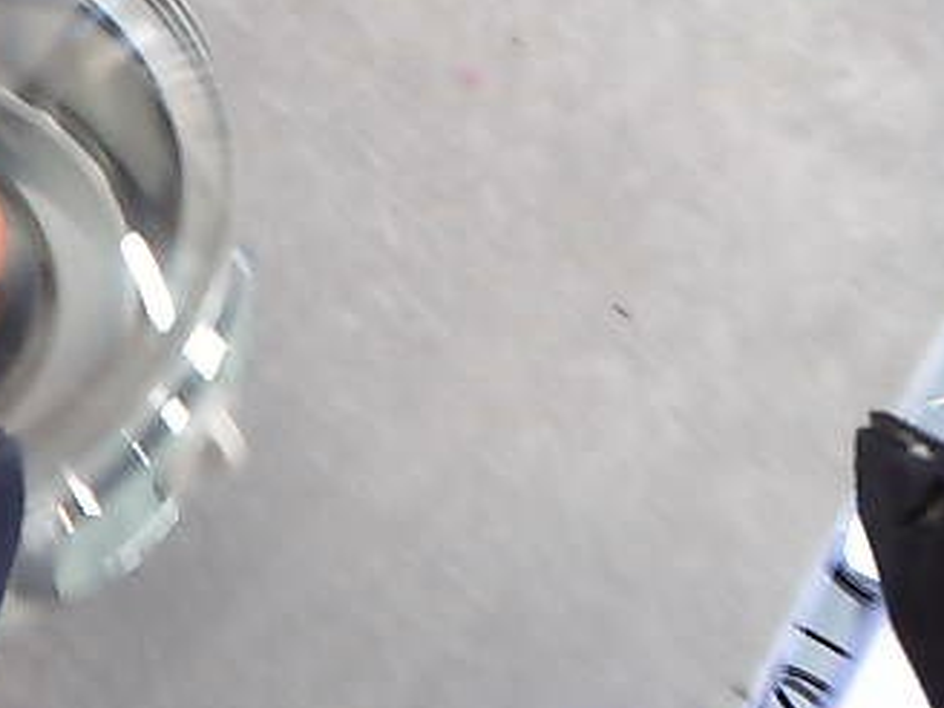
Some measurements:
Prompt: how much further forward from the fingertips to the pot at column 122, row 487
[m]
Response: 0.202

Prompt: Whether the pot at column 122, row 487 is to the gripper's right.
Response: No

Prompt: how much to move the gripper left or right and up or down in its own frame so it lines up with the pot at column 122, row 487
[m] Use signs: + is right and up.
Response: (-0.090, -0.134)

